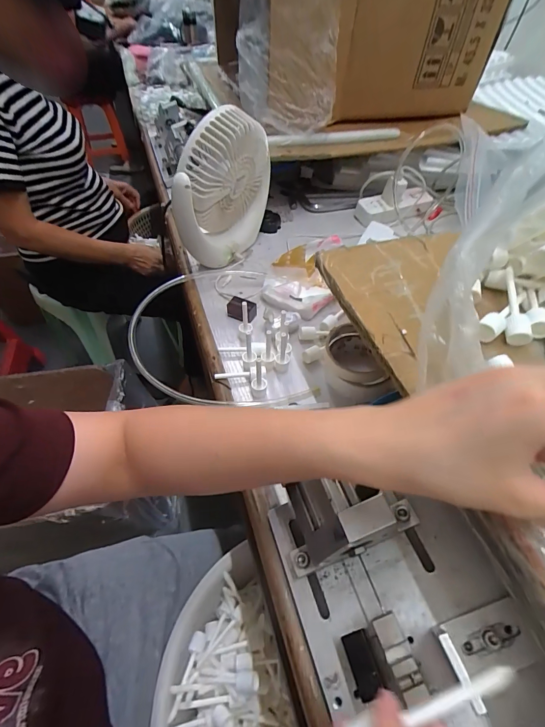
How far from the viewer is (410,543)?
0.285m

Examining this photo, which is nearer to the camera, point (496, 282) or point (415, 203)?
point (496, 282)

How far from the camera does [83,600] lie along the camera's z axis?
0.392 m

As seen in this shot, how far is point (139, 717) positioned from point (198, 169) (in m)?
0.634

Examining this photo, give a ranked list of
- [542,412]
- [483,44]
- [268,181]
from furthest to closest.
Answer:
1. [483,44]
2. [268,181]
3. [542,412]

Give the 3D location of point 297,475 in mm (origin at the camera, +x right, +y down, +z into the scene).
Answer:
(16, 72, 226)

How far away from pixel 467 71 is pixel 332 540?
0.900 m

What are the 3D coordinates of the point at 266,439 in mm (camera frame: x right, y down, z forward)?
(-4, 49, 224)

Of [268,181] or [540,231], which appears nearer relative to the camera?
[540,231]

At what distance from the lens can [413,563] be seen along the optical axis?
0.911 ft

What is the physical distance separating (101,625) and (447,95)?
106.2 cm

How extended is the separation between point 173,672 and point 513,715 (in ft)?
1.134

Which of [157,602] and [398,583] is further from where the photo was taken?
[157,602]

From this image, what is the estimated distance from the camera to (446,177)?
2.348 ft

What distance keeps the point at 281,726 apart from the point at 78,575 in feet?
0.965

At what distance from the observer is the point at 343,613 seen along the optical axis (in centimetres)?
27.4

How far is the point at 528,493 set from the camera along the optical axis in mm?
164

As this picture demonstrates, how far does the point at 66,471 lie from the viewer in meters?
0.235

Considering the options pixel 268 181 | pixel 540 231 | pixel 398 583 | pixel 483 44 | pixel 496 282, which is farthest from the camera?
pixel 483 44

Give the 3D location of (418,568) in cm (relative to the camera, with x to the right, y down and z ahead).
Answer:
(11.5, 16.1, 27.5)

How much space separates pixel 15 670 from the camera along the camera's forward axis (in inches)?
9.00

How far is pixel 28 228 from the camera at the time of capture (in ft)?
2.263

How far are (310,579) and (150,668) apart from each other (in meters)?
0.247
